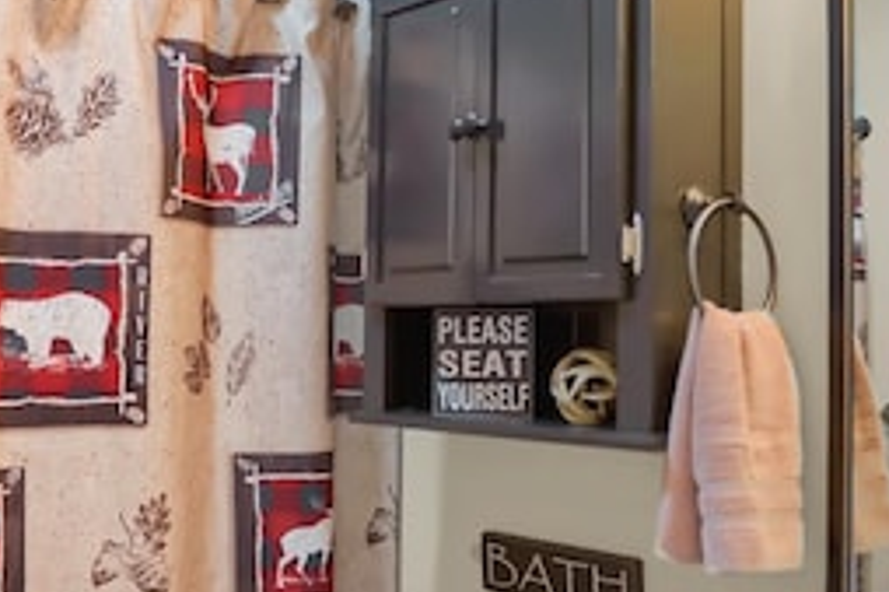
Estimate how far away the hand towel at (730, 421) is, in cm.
131.2
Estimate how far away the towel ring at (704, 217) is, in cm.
140.6
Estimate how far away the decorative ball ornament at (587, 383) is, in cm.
147.6
